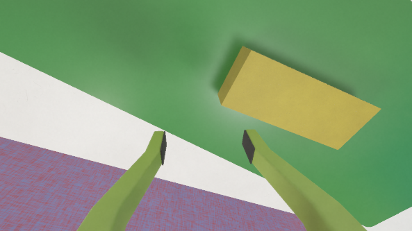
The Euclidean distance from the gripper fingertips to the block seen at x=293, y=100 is 4.1 inches.
